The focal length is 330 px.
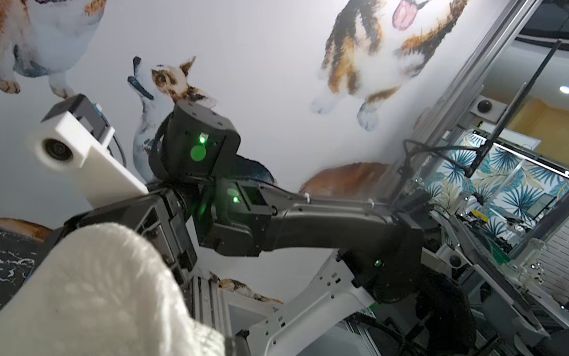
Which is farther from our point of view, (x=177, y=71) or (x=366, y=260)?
(x=177, y=71)

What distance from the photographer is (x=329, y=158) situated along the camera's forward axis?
76.0 centimetres

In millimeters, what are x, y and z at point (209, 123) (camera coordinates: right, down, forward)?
(-76, -51, 314)

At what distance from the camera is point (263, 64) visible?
63.8cm

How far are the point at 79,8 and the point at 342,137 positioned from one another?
57.0cm

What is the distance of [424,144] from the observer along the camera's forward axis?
753 mm

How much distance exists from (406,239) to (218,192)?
10.08 inches

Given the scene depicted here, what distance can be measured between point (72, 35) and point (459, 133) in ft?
2.618

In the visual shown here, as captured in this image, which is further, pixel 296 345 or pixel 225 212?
pixel 296 345

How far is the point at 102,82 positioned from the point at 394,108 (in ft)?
1.981

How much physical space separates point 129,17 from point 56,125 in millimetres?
432

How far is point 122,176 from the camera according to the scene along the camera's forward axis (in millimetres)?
243

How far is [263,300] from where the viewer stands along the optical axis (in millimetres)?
899

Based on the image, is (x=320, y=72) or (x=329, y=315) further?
(x=320, y=72)

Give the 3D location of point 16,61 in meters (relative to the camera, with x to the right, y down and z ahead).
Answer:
(-0.490, -0.201, 0.513)

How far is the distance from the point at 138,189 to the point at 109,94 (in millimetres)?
428

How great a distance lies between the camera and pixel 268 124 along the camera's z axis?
69.3 cm

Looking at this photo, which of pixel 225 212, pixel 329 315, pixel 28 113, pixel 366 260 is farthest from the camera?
pixel 28 113

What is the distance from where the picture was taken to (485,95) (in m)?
0.746

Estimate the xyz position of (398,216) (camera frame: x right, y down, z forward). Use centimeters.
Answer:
(14.3, 4.6, 46.4)

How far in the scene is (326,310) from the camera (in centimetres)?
49.7

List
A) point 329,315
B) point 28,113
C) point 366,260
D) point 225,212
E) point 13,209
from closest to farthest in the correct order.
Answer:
point 225,212, point 366,260, point 329,315, point 28,113, point 13,209

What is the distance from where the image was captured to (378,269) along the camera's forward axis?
46.8 cm
